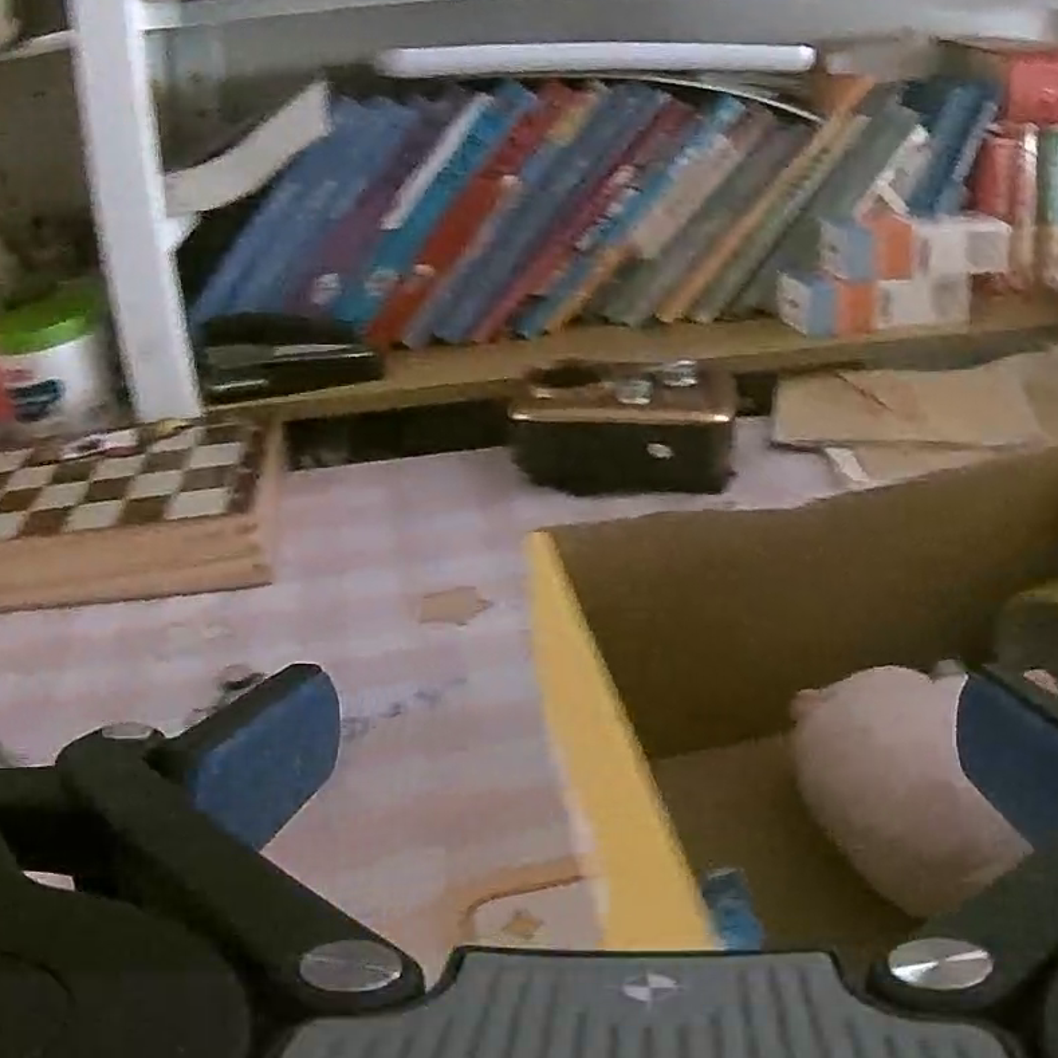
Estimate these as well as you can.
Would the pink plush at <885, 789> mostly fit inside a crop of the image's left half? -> No.
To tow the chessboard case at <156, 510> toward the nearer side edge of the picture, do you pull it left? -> Yes.
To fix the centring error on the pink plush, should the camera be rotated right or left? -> Right.
